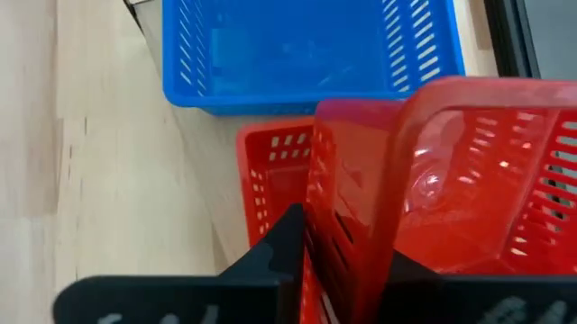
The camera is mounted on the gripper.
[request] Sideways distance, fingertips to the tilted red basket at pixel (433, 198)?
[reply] right 2.5 in
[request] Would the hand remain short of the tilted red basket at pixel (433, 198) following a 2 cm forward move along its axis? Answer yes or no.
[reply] yes
